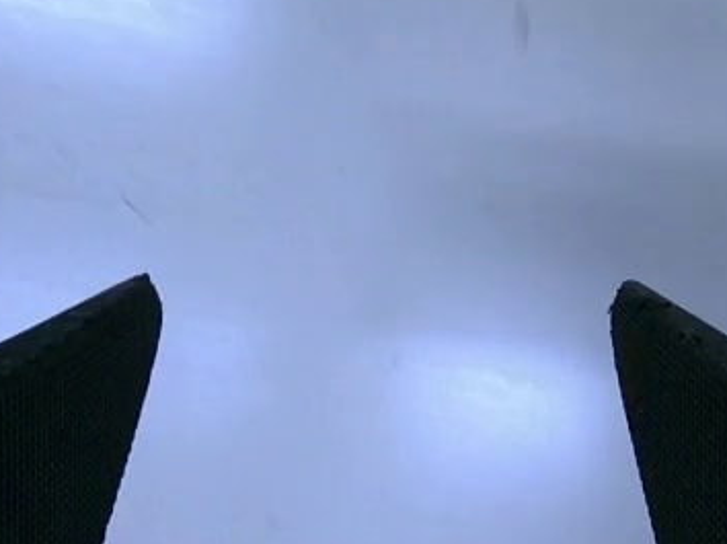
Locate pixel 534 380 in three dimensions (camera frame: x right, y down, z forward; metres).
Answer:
(0.070, 0.044, 0.332)

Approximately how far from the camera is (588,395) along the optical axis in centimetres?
33.3

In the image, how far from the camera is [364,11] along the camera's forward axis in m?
0.29

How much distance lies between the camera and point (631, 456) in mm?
340

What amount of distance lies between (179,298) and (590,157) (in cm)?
17.0

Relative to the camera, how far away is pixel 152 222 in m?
0.32

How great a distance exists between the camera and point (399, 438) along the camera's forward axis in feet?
1.12

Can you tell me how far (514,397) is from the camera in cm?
33.4

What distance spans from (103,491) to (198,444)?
21.9 centimetres

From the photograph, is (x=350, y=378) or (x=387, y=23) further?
(x=350, y=378)

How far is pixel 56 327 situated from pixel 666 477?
0.298 feet

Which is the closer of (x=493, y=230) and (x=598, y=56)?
(x=598, y=56)

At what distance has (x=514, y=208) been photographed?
1.022ft

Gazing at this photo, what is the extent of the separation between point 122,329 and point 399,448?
0.22 m

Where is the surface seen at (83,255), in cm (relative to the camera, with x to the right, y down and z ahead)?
(-10.9, -0.7, 32.3)

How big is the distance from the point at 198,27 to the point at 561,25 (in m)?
0.14

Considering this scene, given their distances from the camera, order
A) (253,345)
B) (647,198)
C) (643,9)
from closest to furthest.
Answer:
(643,9) < (647,198) < (253,345)

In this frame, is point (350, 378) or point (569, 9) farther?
point (350, 378)

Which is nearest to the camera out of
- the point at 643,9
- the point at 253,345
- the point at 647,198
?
the point at 643,9

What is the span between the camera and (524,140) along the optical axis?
0.30 m

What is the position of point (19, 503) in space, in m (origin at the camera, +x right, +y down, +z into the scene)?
(-0.042, 0.028, 0.104)

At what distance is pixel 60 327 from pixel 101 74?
20.7cm

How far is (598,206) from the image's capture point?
0.31 m
